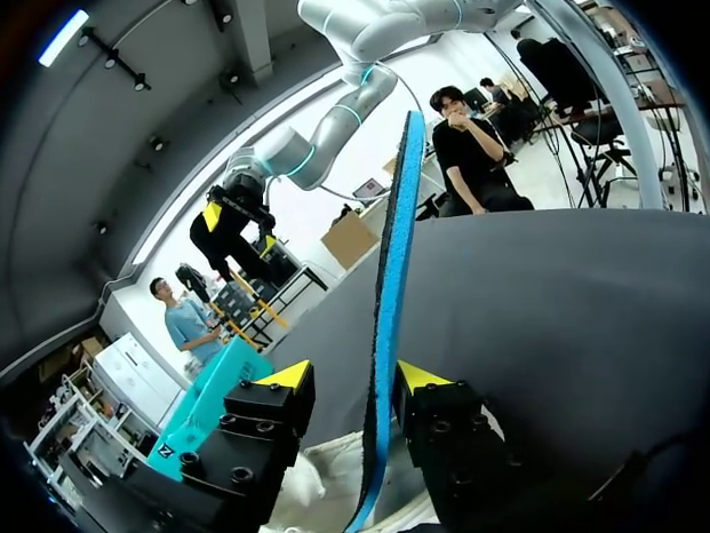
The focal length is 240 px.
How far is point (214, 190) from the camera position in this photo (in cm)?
31.6

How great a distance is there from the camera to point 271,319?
309.4cm

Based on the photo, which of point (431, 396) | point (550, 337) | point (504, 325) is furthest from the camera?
point (504, 325)

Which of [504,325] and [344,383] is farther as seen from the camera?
[344,383]

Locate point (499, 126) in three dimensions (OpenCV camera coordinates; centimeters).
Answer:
(239.7, -234.9, 300.2)

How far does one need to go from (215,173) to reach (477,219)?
321.5cm

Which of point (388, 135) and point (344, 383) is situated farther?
point (388, 135)

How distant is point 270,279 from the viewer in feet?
8.469

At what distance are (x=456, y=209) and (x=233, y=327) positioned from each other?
256.8cm

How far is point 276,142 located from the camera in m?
0.467

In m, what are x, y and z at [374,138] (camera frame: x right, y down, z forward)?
(0.277, -1.818, 3.102)

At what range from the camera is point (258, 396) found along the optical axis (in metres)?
0.072

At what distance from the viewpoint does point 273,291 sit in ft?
8.853

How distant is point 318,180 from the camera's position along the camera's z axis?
21.93 inches

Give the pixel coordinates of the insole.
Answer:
(391, 301)

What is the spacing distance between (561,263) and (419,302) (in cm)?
25.5

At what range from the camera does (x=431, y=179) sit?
285.5cm

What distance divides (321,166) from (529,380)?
569 mm
